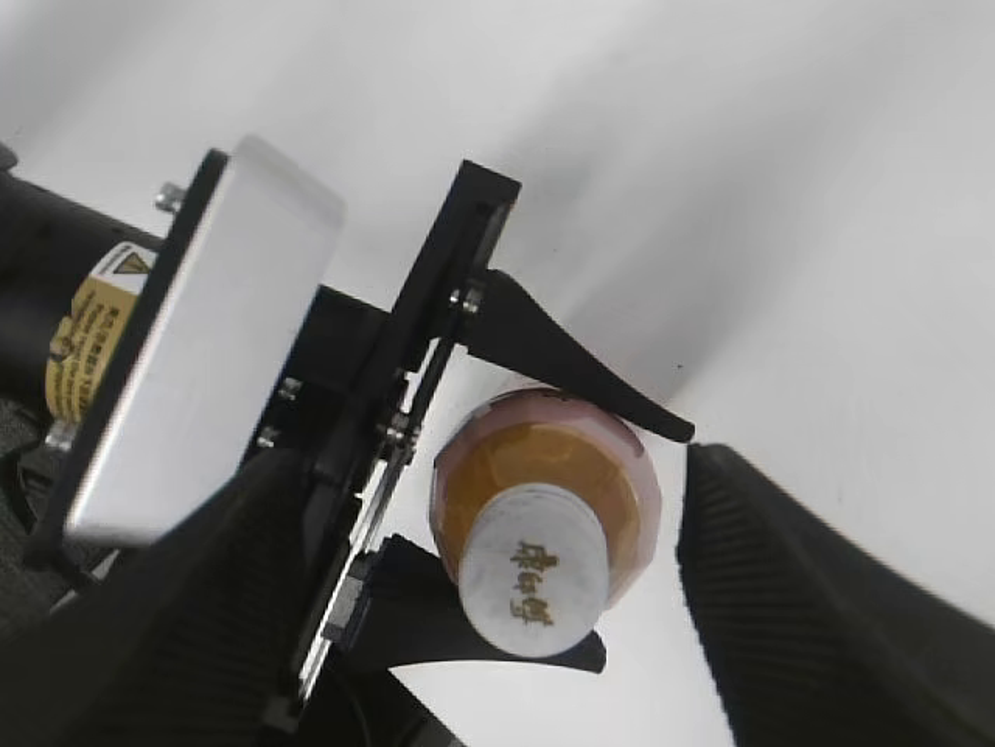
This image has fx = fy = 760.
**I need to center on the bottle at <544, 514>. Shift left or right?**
right

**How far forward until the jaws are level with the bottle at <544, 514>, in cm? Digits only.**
2.1

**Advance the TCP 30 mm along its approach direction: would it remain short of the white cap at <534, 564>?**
no

